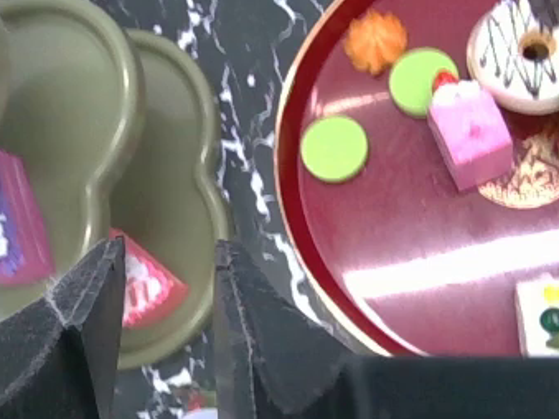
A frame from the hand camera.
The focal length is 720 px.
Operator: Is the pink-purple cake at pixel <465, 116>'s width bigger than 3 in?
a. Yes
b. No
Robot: b.
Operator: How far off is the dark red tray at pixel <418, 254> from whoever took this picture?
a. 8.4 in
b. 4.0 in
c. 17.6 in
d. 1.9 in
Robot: c.
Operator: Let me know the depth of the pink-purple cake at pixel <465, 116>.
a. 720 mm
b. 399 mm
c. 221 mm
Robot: b.
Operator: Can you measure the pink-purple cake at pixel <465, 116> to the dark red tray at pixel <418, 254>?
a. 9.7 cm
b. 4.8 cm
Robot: a.
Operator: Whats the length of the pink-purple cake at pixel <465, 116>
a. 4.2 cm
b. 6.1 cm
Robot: b.
